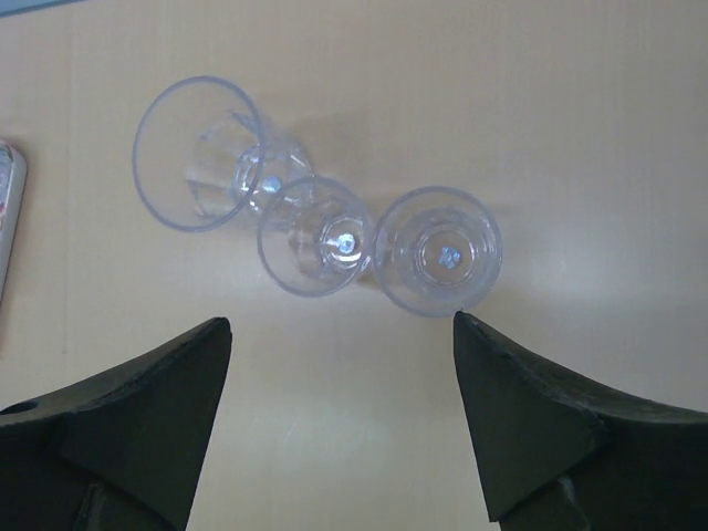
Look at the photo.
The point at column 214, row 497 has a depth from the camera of 0.33 meters.
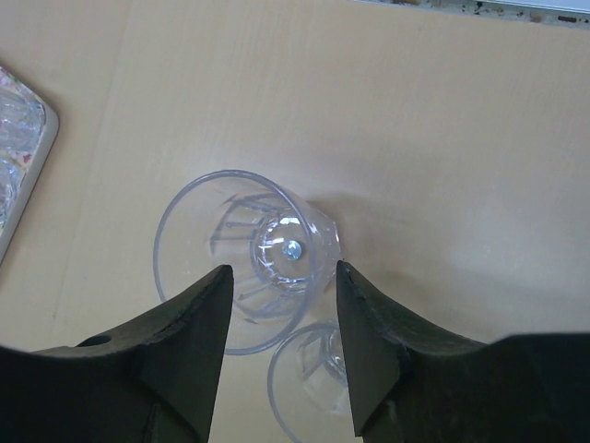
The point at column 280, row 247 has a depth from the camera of 0.25 meters.
